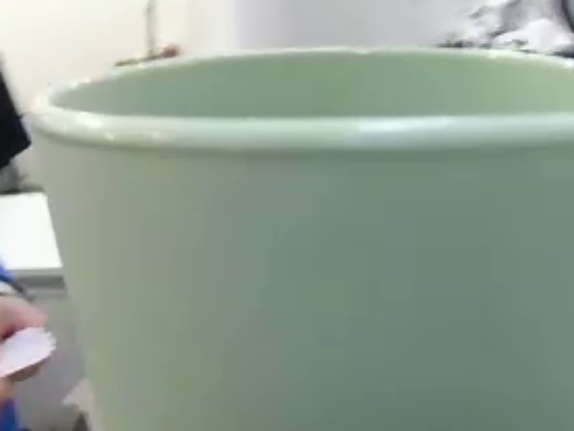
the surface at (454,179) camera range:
6 cm
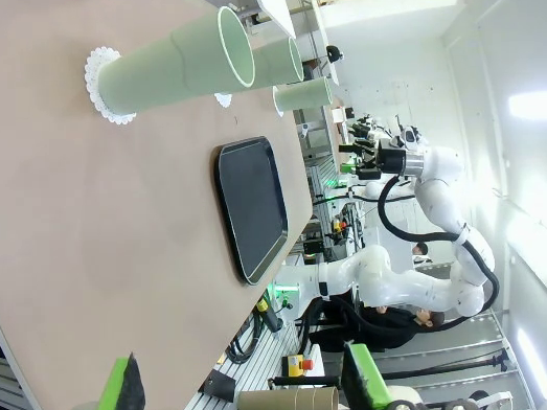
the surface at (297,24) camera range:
404 cm
